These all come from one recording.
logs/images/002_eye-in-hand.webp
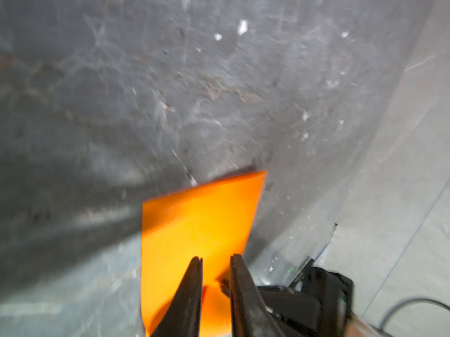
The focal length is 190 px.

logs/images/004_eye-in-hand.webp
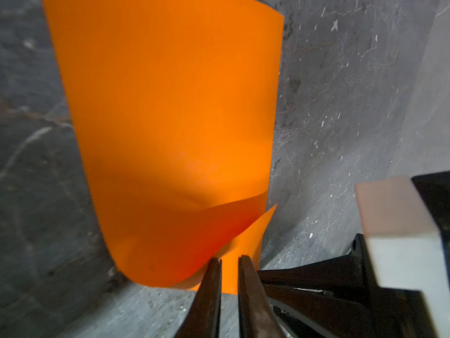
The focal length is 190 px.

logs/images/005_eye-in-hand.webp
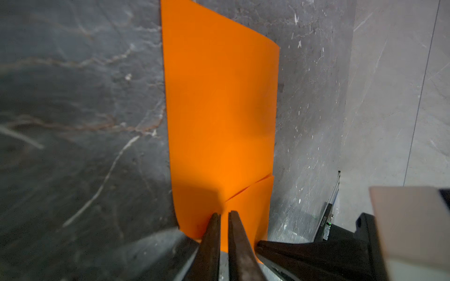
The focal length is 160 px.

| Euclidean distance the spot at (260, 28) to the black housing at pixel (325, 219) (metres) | 0.48 |
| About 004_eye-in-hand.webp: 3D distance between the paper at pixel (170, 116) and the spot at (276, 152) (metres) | 0.09 |
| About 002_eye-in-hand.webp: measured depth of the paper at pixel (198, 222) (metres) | 0.12 |
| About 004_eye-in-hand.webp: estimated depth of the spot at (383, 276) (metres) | 0.07 |
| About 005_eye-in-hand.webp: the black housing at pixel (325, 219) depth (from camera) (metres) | 0.42 |
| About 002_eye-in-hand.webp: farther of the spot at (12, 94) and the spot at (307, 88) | spot at (307, 88) |
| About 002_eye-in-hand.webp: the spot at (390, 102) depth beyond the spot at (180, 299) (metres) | 0.49 |
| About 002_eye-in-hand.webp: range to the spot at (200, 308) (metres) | 0.08 |
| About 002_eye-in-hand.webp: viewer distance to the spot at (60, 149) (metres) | 0.06 |
